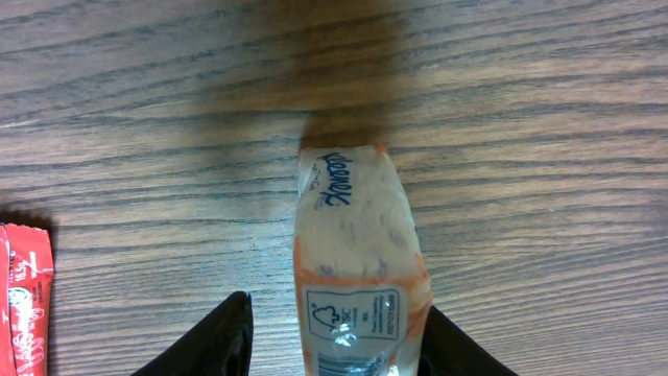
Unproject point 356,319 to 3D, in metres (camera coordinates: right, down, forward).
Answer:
(0.005, 0.025, 0.065)

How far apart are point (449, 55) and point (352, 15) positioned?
0.091ft

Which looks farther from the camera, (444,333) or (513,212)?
(513,212)

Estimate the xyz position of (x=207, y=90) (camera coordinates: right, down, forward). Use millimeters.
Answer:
(-33, -26, 90)

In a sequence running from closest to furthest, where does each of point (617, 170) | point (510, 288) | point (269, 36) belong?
point (269, 36) < point (617, 170) < point (510, 288)

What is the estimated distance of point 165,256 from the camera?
0.117m

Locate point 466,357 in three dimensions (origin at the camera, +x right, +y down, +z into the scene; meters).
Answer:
(0.024, 0.031, 0.060)

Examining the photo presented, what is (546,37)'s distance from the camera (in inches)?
3.46

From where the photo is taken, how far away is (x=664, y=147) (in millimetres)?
106

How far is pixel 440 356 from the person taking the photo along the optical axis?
6.5 cm

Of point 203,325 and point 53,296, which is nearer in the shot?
point 203,325

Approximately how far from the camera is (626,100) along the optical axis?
97 mm

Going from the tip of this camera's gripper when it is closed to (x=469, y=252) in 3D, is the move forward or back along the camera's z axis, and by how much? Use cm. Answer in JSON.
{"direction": "forward", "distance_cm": 2.8}

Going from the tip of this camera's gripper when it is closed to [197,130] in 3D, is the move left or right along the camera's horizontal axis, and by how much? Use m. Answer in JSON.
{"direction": "left", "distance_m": 0.037}

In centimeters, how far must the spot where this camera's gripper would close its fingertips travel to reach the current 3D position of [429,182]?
5.0

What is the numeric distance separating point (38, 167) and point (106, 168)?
0.065 feet

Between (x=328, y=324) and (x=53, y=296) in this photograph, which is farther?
(x=53, y=296)

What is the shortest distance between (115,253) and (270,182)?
0.061m

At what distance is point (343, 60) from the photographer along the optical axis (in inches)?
3.47

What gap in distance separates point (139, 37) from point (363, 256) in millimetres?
76

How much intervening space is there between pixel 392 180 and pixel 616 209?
0.090m

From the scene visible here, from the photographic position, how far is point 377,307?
0.064 m

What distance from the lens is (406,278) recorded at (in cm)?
6.5

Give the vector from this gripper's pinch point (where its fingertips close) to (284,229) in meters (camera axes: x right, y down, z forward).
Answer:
(-0.015, -0.021, 0.019)

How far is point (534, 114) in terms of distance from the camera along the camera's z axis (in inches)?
3.86

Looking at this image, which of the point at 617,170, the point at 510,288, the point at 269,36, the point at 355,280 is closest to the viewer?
the point at 355,280

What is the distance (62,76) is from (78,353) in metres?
0.117
